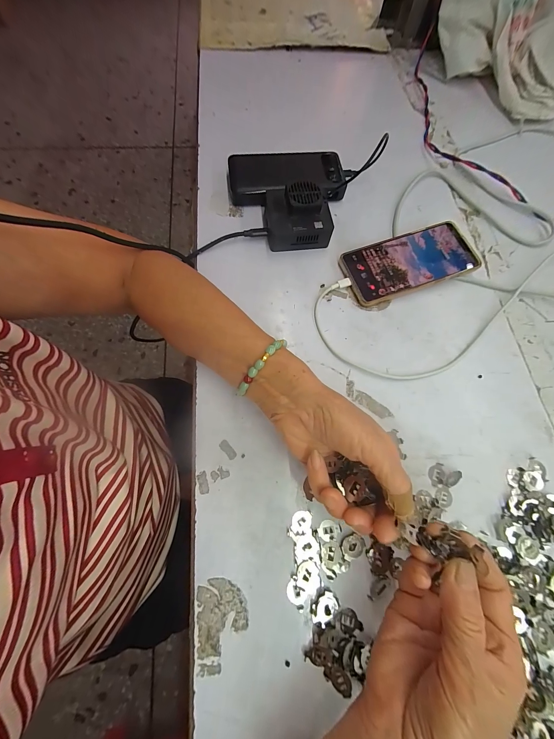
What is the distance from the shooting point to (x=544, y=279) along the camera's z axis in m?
0.347

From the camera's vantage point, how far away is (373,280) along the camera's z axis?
1.044 feet

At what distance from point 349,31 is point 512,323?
642 mm

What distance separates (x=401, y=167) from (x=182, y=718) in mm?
1370

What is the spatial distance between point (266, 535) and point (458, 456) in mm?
201

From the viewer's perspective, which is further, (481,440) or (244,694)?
(481,440)

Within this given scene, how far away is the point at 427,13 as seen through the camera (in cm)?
47.1

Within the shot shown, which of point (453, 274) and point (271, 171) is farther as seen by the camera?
point (271, 171)

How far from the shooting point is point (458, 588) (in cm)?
17.3

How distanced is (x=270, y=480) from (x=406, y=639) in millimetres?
137

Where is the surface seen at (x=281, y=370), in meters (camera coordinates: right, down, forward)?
(0.003, -0.001, 0.220)

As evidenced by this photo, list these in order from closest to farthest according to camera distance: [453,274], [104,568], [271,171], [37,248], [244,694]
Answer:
[37,248] → [244,694] → [104,568] → [453,274] → [271,171]

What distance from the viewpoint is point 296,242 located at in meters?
0.324

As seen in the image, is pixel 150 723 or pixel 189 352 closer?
pixel 189 352

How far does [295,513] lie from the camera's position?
254 mm

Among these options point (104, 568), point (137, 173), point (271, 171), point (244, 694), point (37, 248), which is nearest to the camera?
point (37, 248)

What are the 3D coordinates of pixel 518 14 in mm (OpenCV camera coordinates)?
(379, -561, 398)

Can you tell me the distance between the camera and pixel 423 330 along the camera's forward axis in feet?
1.036

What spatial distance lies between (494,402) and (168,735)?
1139 millimetres

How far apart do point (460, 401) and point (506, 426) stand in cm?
5.0

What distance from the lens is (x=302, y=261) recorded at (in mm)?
338

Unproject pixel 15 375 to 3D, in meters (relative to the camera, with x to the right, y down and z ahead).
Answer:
(-0.203, 0.004, 0.206)

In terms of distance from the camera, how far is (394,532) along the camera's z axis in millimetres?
189
